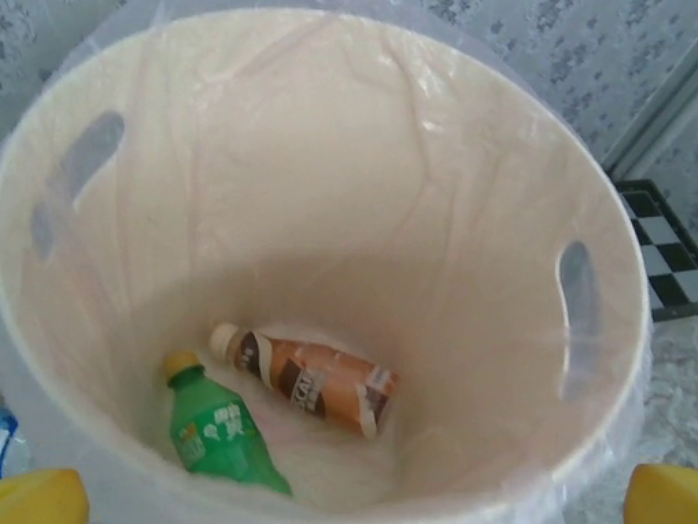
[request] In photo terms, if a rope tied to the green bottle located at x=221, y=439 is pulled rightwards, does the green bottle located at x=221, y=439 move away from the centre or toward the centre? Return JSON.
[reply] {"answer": "toward the centre"}
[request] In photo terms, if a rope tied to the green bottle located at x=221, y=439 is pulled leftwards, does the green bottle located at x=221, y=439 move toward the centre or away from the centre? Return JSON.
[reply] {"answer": "away from the centre"}
